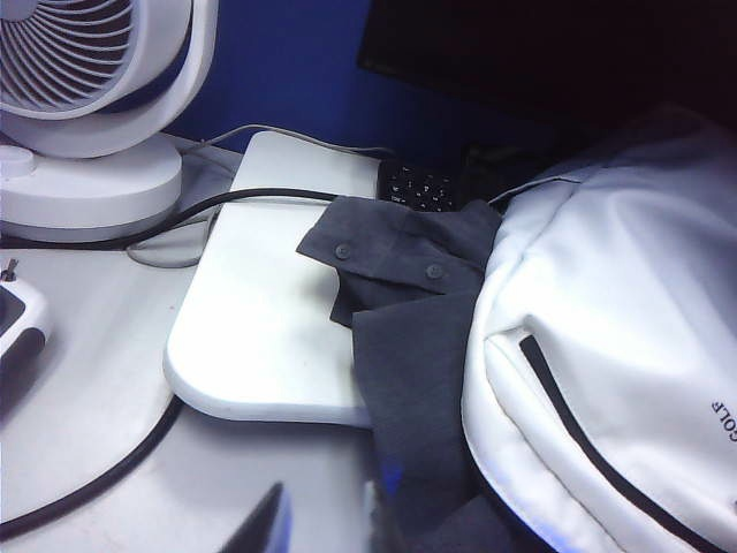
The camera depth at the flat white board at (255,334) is 362 mm.
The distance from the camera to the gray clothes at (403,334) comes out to 306 mm.
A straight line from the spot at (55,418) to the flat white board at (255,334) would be 131 mm long.
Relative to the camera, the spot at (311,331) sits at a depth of 382 mm.
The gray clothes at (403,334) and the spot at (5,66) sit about 371 mm from each other.
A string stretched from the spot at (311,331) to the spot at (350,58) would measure 394 mm.
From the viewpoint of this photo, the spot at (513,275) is 301 mm away.
